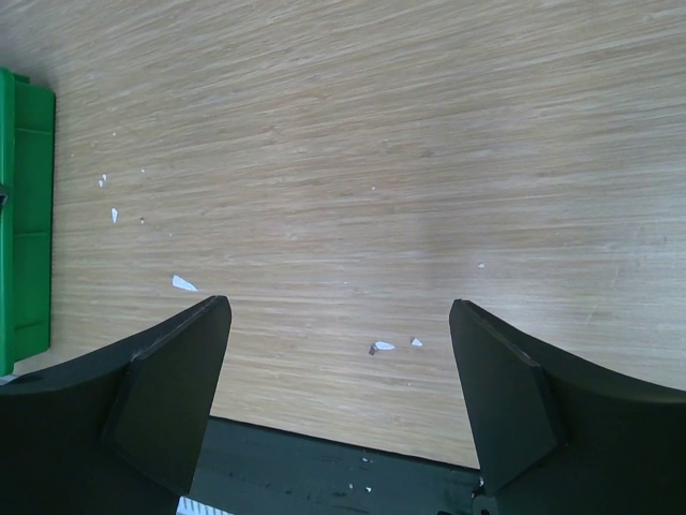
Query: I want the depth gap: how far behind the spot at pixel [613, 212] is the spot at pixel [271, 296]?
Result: ~127 mm
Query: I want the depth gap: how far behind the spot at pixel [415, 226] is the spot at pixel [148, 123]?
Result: ~113 mm
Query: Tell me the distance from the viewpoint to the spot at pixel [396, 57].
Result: ~313 mm
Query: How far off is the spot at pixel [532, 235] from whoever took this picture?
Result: ~287 mm
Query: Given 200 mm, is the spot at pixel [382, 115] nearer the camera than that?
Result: No
